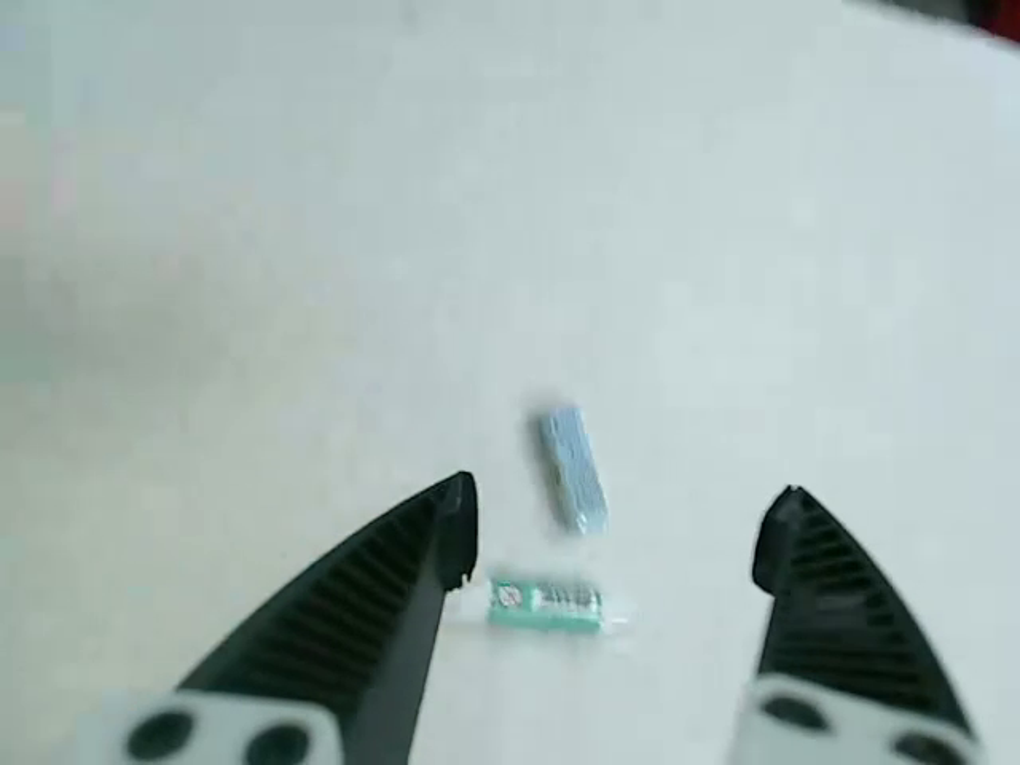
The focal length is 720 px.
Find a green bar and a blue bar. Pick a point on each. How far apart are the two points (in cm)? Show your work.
Green bar: pixel (547, 601), depth ≈ 32.7 cm
Blue bar: pixel (571, 466), depth ≈ 34.2 cm
Difference in the image plane ≈ 6.1 cm
Depth difference = 34.2 - 32.7 = 1.5 cm
Distance = √(difference in the image plane² + depth difference²) = √(6.1² + 1.5²) = 6.3 cm
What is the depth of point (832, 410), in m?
0.386
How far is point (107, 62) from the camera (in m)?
0.338
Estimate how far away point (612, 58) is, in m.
0.396
